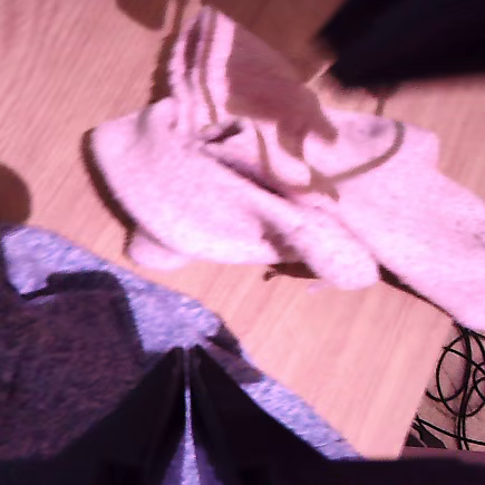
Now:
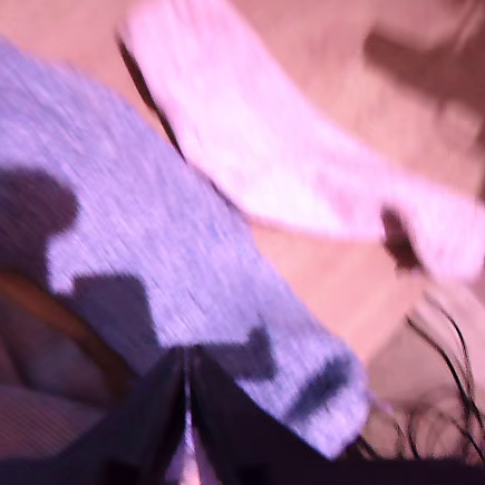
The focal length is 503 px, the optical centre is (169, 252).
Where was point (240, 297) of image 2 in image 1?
hidden
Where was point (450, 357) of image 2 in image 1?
hidden
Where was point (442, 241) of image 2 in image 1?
[449, 287]
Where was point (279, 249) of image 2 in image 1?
[275, 349]
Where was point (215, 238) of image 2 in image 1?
hidden
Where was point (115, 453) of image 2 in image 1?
on the gripper
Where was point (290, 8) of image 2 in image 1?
hidden
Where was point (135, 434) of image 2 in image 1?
on the gripper
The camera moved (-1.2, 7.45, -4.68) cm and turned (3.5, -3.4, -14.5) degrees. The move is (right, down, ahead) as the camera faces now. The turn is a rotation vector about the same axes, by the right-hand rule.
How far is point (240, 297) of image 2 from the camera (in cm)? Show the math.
In image 1: hidden, so can't triangulate
Estimated depth ≈ 23.6 cm
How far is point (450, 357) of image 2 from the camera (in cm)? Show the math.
In image 1: hidden, so can't triangulate
Estimated depth ≈ 121.8 cm
